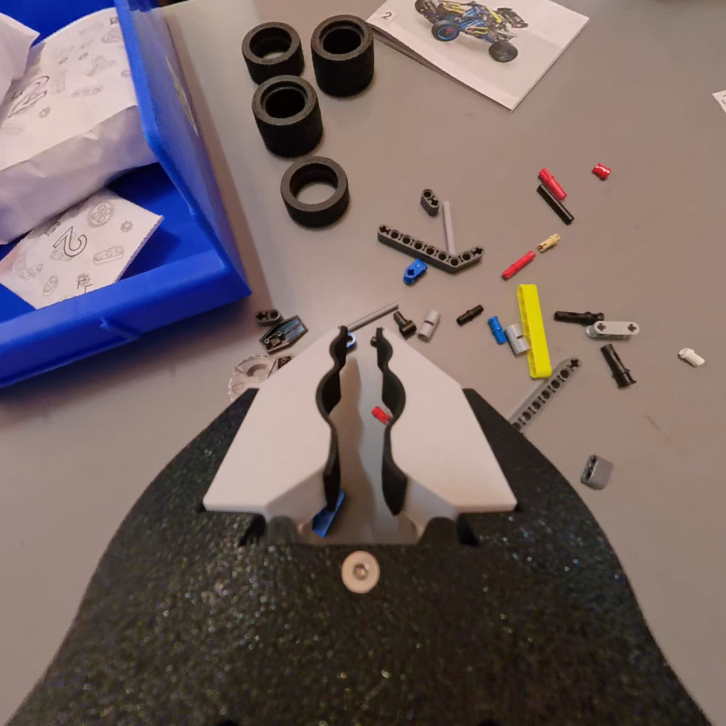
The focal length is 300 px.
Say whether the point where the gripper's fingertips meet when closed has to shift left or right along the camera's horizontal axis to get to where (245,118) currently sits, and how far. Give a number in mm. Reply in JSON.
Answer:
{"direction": "left", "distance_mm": 86}

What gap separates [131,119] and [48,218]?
0.09 metres

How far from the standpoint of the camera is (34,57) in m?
0.20

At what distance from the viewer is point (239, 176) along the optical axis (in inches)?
8.33

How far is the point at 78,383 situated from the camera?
0.18 meters

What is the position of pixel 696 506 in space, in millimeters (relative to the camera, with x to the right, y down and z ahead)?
(169, 73, 155)

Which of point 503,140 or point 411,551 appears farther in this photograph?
point 503,140

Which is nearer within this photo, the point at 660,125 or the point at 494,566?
the point at 494,566

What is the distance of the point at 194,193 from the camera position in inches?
4.52

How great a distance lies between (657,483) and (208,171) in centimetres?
31.3

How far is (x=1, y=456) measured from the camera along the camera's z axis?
17.5cm

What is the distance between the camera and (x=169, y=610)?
0.149 ft

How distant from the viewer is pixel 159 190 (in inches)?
8.20

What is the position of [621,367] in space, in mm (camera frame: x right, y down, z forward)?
(141, 2, 166)

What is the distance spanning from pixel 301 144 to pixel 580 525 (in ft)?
0.81

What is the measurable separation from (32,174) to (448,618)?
27.9 centimetres

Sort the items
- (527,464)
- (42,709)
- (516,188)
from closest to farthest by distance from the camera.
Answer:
(42,709), (527,464), (516,188)

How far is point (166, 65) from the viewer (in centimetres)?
16.6

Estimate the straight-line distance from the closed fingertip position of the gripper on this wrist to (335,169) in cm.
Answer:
11.6

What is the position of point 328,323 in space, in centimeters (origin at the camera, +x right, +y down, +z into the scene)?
(-2.1, -2.4, 18.6)

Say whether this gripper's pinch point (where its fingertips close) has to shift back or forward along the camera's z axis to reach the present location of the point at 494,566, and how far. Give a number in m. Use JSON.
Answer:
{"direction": "back", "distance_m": 0.102}

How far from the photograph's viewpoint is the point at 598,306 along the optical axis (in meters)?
0.18

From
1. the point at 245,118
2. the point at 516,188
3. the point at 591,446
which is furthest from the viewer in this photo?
the point at 245,118

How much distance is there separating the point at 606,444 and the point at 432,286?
129 millimetres

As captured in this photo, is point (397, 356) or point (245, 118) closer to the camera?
point (397, 356)

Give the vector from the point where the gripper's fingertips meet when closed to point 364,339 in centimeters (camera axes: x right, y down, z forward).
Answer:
(0.1, 0.1, 2.9)

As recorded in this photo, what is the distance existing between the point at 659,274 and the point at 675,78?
15.6 centimetres
